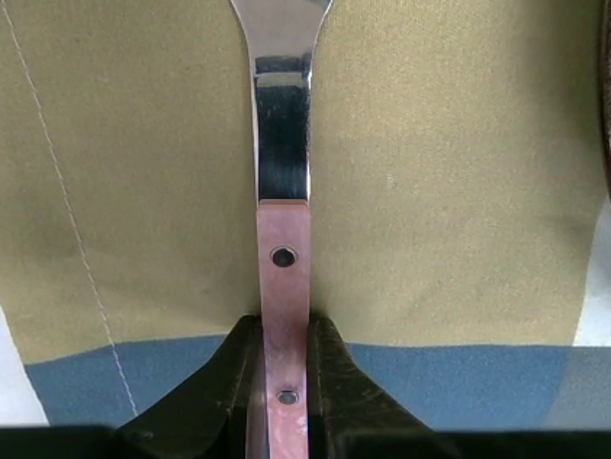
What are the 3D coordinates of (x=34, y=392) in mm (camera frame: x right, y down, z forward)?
(-79, 48, 163)

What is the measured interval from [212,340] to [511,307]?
78 mm

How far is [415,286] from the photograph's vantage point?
0.139 m

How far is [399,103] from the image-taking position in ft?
0.378

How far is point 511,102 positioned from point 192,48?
0.209ft

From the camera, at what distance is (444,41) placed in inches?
4.28

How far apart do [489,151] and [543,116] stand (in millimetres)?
12

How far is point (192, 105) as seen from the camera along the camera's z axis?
0.116m

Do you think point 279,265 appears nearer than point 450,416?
Yes

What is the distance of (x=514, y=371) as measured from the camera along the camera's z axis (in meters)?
0.153

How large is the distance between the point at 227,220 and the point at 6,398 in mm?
95

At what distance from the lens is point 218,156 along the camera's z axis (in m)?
0.121

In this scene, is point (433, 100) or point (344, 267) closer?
point (433, 100)

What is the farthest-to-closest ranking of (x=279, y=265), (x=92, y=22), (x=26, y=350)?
(x=26, y=350), (x=279, y=265), (x=92, y=22)

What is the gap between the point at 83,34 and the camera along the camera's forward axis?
0.109m

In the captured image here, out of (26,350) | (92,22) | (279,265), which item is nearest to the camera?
(92,22)

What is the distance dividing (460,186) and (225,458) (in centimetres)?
8.3

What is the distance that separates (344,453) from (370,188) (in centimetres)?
9.6

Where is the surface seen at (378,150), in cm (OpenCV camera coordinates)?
(1.5, -1.6, 12.1)

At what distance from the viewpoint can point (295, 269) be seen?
128mm

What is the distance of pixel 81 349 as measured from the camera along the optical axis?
15.1 cm

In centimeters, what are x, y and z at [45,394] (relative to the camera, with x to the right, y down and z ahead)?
(-7.5, 4.7, 16.1)

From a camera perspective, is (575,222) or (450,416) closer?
(575,222)
